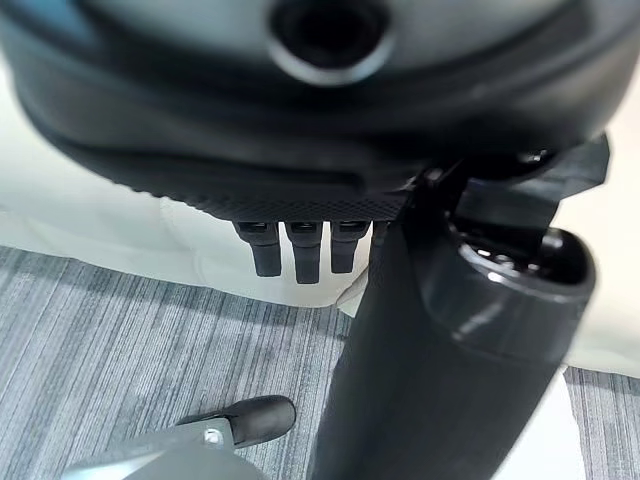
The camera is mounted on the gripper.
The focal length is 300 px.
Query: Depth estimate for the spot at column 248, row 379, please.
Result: The camera is 23.6 inches from the spot at column 248, row 379.
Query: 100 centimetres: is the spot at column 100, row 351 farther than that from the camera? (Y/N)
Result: N.
